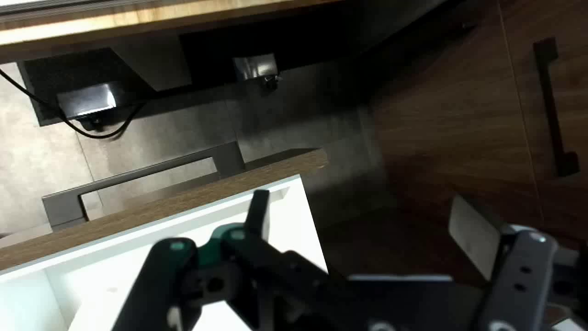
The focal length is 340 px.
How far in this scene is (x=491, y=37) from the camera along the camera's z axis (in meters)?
0.66

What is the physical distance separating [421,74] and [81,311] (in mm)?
871

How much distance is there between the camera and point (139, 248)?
41.7 cm

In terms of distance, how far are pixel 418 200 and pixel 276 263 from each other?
1077mm

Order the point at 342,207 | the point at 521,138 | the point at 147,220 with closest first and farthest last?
the point at 147,220, the point at 521,138, the point at 342,207

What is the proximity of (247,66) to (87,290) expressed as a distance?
779 mm

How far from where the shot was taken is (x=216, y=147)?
15.95 inches

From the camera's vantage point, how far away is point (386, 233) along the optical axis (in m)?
1.05

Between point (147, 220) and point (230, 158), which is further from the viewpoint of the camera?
point (230, 158)

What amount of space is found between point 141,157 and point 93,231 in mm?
825

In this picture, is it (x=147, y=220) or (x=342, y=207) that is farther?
(x=342, y=207)

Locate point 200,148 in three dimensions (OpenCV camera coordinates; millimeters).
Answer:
(-319, -61, 1118)

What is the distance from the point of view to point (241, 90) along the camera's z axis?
3.746 ft

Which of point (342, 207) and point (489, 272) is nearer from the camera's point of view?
point (489, 272)

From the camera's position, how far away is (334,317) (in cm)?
7.2

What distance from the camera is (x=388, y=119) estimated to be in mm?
1137

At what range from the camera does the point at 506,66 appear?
64.0cm

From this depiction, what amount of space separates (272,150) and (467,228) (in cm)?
105.4

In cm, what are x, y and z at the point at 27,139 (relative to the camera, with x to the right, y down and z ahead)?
(-78.5, -7.9, 98.7)

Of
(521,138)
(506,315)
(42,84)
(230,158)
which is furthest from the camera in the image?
(42,84)

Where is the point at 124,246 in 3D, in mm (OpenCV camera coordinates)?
(-208, 97, 409)

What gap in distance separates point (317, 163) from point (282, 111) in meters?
0.84

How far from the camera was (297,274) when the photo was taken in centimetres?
8.9
